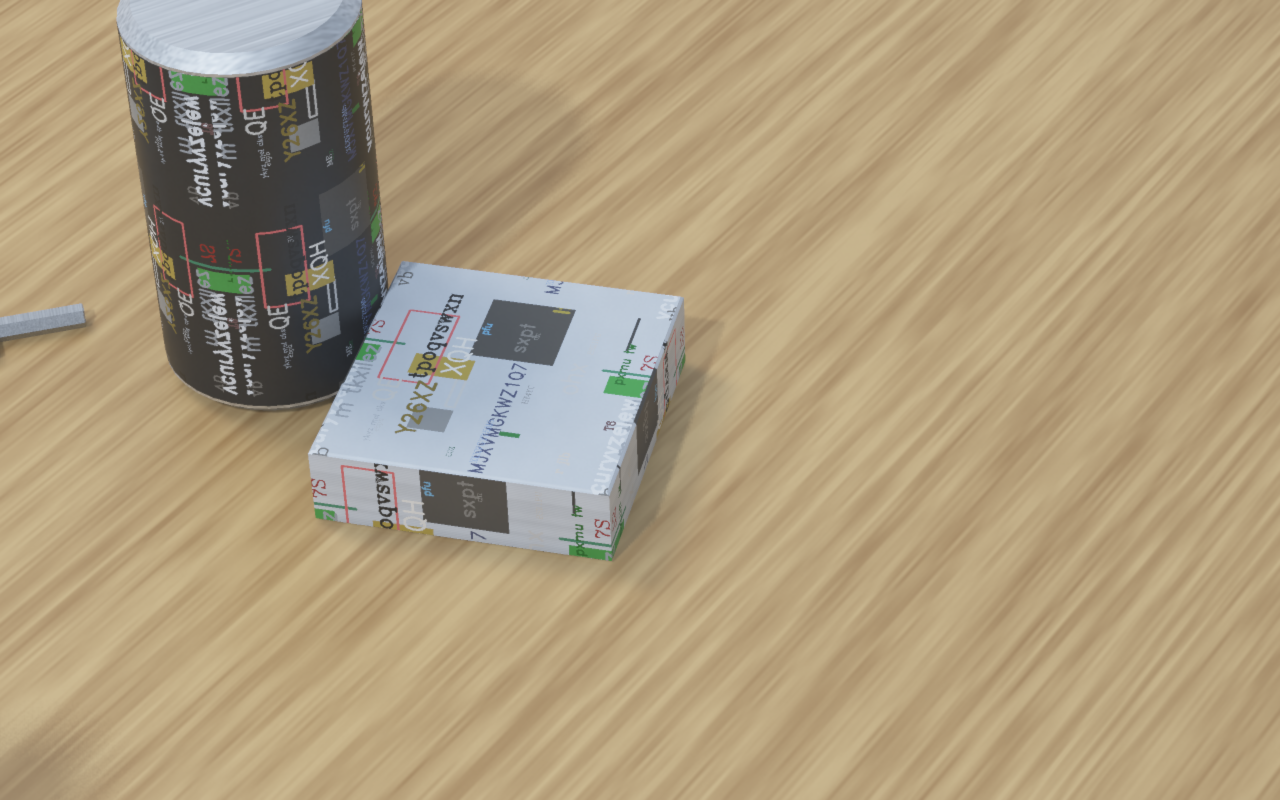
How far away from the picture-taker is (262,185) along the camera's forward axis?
90.3 cm

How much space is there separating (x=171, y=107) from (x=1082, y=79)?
0.325 metres

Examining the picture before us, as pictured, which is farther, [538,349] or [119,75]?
[119,75]

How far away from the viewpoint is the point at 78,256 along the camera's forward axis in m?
1.017

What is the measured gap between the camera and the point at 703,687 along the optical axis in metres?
0.867

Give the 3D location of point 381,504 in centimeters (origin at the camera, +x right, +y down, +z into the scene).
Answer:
(-7.0, 2.8, 91.1)

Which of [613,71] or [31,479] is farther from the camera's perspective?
[613,71]

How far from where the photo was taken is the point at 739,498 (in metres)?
0.923

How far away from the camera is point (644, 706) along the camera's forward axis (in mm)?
862

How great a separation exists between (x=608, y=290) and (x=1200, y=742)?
220 millimetres

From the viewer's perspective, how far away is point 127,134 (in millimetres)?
1066

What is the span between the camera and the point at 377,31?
3.635 feet

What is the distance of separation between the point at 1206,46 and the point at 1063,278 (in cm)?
13.5

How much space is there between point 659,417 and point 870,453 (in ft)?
0.197

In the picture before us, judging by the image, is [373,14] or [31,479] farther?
[373,14]

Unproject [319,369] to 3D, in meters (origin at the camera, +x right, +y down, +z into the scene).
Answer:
(-0.091, -0.009, 0.947)

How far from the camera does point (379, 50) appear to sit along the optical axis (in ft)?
3.606

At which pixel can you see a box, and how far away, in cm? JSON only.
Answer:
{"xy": [500, 410], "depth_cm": 91.6}
